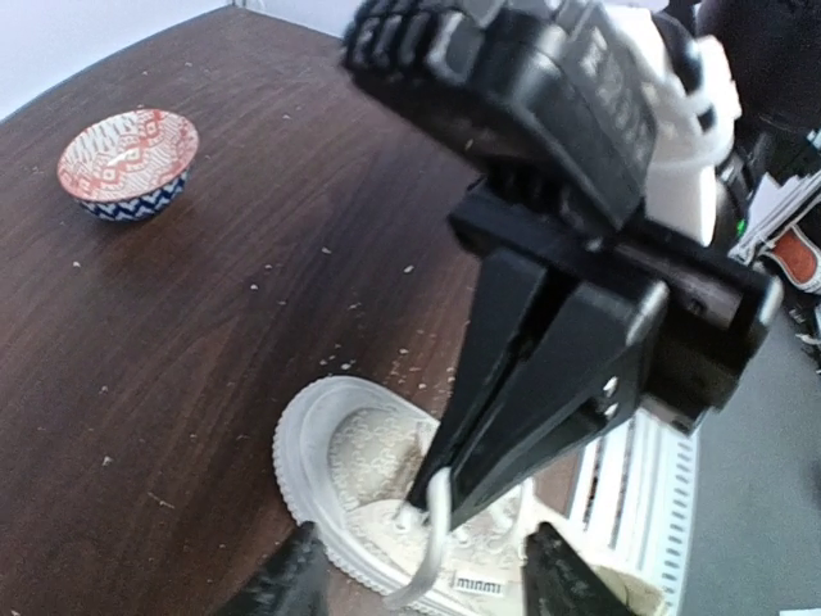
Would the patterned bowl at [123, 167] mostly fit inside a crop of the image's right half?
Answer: No
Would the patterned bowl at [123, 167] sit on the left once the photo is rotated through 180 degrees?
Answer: No
